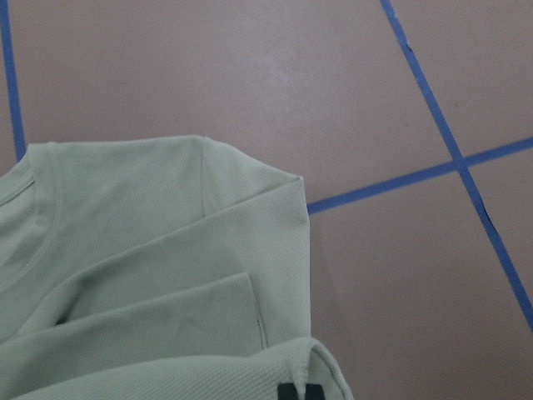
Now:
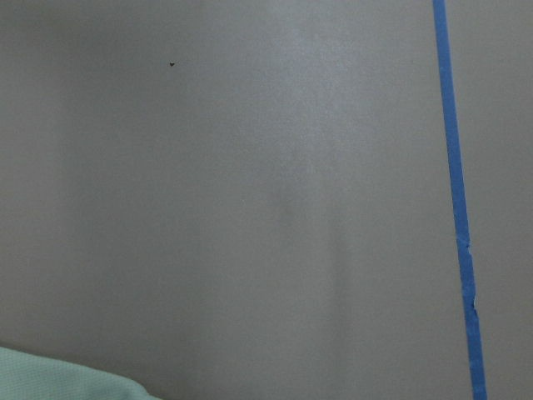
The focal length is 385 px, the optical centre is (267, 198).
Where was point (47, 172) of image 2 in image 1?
[100, 40]
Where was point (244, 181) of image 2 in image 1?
[235, 15]
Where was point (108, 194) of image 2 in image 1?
[145, 43]
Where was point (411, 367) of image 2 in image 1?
[381, 94]
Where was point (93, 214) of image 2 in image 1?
[139, 57]
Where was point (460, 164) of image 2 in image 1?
out of view
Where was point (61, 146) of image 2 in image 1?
[105, 23]
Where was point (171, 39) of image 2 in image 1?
out of view
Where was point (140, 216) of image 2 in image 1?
[170, 51]
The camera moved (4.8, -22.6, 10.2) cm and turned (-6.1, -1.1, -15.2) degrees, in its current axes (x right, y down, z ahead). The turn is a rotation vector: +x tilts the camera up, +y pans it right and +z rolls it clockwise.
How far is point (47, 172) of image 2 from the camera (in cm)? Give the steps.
Match in image 1: (100, 40)
Lens distortion: small
With the camera's turn undone = (100, 40) rotated by (6.1, 1.1, 15.2) degrees = (154, -49)
Shift in y = -49 - 172 = -221 px
Pixels from centre = -49 - 198 = -247 px
Depth = (focal length * move down - pixels from centre * move ahead) / shift = (385 * (-22.6) - (-247) * 10.2) / (-221) = (-8701 - (-2519.4)) / (-221) = -6181.6 / (-221) = 28.0 cm
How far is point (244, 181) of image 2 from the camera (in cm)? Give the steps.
Match in image 1: (235, 15)
Lens distortion: small
With the camera's turn undone = (235, 15) rotated by (6.1, 1.1, 15.2) degrees = (298, -39)
Shift in y = -39 - 181 = -220 px
Pixels from centre = -39 - 198 = -237 px
Depth = (focal length * move down - pixels from centre * move ahead) / shift = (385 * (-22.6) - (-237) * 10.2) / (-220) = (-8701 - (-2417.4)) / (-220) = -6283.6 / (-220) = 28.6 cm
